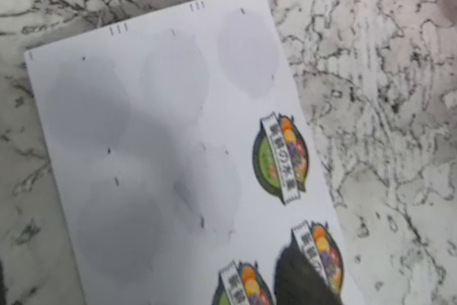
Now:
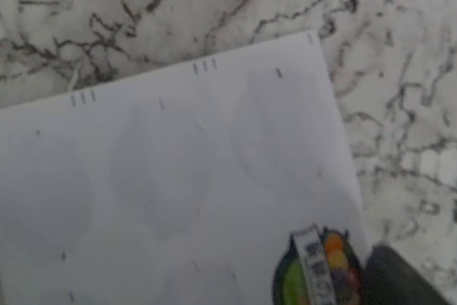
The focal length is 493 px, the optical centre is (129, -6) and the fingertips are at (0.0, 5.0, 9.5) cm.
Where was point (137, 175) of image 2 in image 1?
[159, 84]
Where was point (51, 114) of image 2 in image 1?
[94, 43]
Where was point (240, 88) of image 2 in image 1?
[220, 21]
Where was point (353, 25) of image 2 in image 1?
out of view
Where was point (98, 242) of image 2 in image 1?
[134, 136]
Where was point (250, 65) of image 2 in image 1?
[224, 6]
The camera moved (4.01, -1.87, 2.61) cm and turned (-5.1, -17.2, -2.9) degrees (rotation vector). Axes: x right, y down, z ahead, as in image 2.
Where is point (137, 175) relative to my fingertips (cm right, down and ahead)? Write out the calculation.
In image 1: (159, 84)
Lens distortion: small
With the camera's turn undone = (159, 84) rotated by (5.1, 17.2, 2.9) degrees = (310, 49)
Parallax in x = 310 − 137 = 173 px
Pixels from centre = 310 − 129 = 181 px
Depth = (focal length × move right − pixels from centre × move ahead) ÷ parallax = (493 × 4.01 − 181 × 2.61) ÷ 173 = (1976.93 − 472.41) ÷ 173 = 1504.52 ÷ 173 = 8.7 cm
Right of the camera ≈ 0.1 cm
Down from the camera ≈ 3.0 cm
From the fingertips = (right, down, depth) − fingertips = (0.1, 3.0, 8.7) − (0.0, 5.0, 9.5) = (0.1, -2.0, -0.8) cm
If I closed now, would that point be between the fingertips? no
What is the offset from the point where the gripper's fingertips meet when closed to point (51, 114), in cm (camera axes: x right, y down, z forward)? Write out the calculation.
In image 1: (94, 43)
Lens distortion: small
With the camera's turn undone = (94, 43) rotated by (5.1, 17.2, 2.9) degrees = (243, 1)
Parallax in x = 243 − 51 = 192 px
Pixels from centre = 243 − 129 = 114 px
Depth = (focal length × move right − pixels from centre × move ahead) ÷ parallax = (493 × 4.01 − 114 × 2.61) ÷ 192 = (1976.93 − 297.54) ÷ 192 = 1679.39 ÷ 192 = 8.7 cm
Right of the camera = (x − centre x) × depth ÷ focal length = (51 − 129) × 8.7 ÷ 493 = -1.4 cm
Down from the camera = (y − centre y) × depth ÷ focal length = (114 − (-6)) × 8.7 ÷ 493 = 2.1 cm
From the fingertips = (right, down, depth) − fingertips = (-1.4, 2.1, 8.7) − (0.0, 5.0, 9.5) = (-1.4, -2.9, -0.8) cm
If I closed now, would that point be between the fingertips? no
